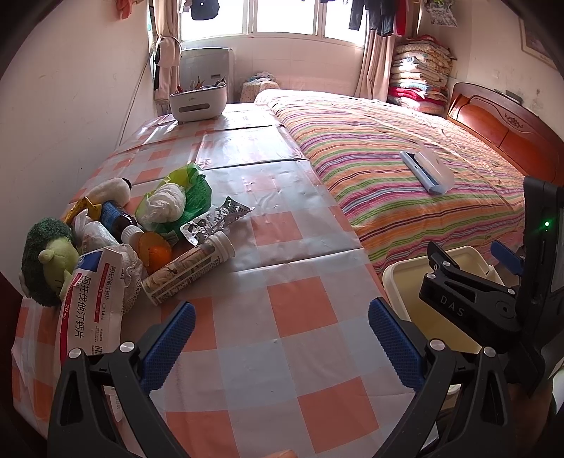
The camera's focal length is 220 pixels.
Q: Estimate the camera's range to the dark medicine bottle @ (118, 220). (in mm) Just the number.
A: 224
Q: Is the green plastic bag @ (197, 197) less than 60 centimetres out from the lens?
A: yes
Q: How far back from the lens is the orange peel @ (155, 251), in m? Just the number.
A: 0.197
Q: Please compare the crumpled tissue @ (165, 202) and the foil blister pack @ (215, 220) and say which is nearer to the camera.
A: crumpled tissue
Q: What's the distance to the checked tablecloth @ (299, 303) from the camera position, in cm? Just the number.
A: 20.2
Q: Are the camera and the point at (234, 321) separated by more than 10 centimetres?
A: yes
